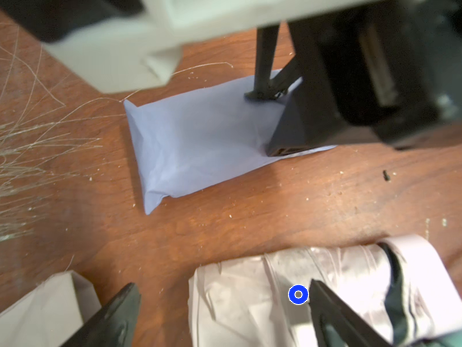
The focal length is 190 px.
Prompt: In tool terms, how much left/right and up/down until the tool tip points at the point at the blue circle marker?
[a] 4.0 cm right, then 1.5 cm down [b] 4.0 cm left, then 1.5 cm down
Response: a

